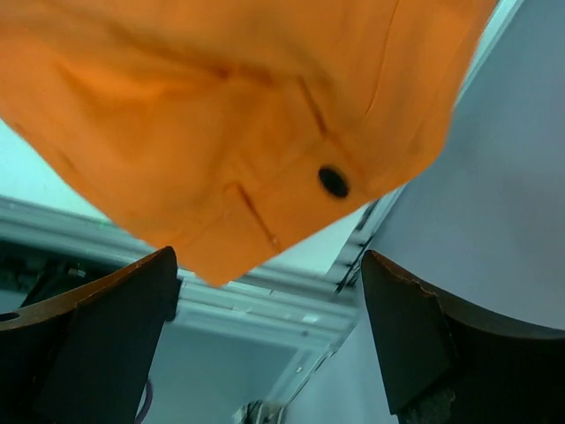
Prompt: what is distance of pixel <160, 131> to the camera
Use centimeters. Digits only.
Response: 20.9

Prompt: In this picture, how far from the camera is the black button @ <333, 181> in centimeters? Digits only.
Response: 20.3

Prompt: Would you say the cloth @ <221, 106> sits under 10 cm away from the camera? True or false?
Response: False.

